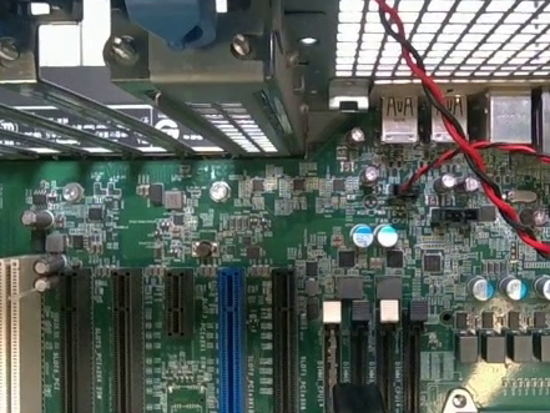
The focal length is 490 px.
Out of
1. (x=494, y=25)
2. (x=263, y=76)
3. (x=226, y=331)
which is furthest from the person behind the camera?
(x=226, y=331)

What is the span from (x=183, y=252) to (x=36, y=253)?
0.059 m

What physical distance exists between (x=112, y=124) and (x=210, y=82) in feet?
0.188

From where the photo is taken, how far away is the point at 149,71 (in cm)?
8.7

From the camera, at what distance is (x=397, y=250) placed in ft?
0.623

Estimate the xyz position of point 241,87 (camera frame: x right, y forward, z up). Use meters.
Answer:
(-0.006, 0.089, 0.021)

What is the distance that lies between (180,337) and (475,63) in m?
0.144

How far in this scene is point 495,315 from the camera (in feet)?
0.607

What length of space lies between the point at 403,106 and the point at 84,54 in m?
0.128

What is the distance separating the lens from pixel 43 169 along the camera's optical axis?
0.205m

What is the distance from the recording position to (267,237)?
7.70 inches

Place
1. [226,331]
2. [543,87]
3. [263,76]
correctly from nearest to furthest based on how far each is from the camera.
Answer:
[263,76]
[543,87]
[226,331]

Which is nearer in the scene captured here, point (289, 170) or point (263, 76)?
point (263, 76)

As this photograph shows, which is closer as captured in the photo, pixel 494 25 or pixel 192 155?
pixel 494 25

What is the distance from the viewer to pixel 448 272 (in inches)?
7.38

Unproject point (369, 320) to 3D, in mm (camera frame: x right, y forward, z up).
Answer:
(34, 171, -40)

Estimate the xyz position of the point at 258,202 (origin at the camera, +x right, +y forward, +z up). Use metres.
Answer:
(-0.006, 0.196, 0.001)

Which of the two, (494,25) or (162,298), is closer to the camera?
(494,25)

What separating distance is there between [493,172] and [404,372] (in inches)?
3.36

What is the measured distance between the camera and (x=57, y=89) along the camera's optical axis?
9.6cm

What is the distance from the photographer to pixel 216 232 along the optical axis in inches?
7.78

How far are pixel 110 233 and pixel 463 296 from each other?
14.2 cm

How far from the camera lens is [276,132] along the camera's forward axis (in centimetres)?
13.9
